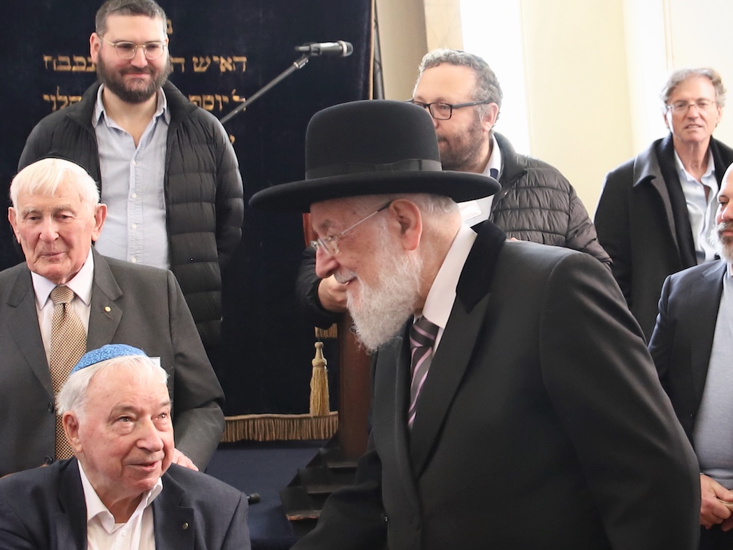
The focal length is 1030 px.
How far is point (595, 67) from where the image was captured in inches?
198

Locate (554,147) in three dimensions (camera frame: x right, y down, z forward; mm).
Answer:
(903, -610, 5013)

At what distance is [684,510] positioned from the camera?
1.64 meters

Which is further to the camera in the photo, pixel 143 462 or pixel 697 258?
pixel 697 258

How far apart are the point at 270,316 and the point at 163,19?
1.85 m

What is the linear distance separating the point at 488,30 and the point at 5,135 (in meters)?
2.35

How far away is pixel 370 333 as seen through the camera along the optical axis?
1.94 meters

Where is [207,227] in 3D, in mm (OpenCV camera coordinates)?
(-564, -168, 3675)

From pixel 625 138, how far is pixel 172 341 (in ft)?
9.64

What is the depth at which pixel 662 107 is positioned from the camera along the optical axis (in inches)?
149

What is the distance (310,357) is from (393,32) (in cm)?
171

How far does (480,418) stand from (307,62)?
341cm

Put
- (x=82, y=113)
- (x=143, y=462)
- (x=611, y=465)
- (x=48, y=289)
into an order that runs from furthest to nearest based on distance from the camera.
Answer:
(x=82, y=113) → (x=48, y=289) → (x=143, y=462) → (x=611, y=465)

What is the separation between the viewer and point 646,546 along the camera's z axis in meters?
1.62

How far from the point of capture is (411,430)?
72.0 inches

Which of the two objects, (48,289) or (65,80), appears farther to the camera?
(65,80)

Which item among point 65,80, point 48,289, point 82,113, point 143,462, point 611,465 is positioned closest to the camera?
point 611,465

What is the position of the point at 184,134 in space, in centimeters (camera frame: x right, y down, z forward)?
(-64, -50, 366)

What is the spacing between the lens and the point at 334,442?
4.04 metres

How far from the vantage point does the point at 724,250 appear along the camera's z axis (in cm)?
306

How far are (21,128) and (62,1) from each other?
0.61 meters

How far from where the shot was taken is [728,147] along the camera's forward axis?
12.8ft

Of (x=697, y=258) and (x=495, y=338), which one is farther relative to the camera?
(x=697, y=258)
